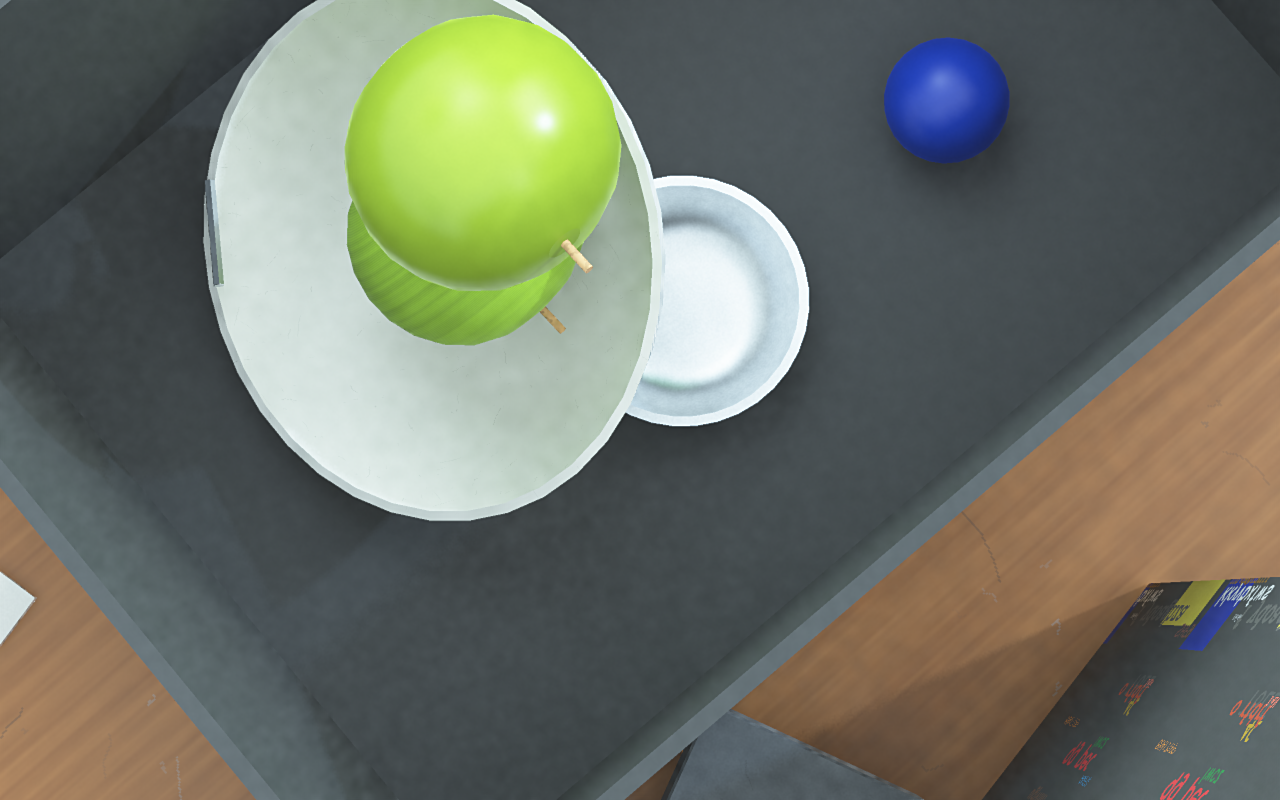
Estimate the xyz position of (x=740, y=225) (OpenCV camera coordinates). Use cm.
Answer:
(3.2, -5.6, 73.7)

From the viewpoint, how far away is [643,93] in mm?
752

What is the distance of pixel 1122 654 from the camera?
0.70 metres

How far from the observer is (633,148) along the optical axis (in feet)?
2.12

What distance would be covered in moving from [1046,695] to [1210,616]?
4.70 inches

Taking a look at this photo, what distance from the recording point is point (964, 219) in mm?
748

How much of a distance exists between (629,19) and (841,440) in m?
0.15

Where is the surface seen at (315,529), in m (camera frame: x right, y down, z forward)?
(-0.105, 0.042, 0.739)

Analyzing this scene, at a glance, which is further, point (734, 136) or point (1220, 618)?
point (734, 136)

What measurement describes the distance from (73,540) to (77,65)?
15.2 cm

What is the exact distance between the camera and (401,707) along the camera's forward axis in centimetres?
73.4

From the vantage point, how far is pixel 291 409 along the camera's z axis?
72.7cm

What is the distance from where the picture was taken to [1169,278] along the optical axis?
0.74 m

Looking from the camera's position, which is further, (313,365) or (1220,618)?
(313,365)

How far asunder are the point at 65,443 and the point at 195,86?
0.442 feet

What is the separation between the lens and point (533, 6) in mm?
755

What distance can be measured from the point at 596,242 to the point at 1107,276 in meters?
0.17

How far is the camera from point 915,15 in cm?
75.4

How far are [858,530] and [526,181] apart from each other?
210mm

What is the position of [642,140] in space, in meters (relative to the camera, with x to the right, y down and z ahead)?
(0.001, -0.085, 0.750)

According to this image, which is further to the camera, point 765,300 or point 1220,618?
point 765,300
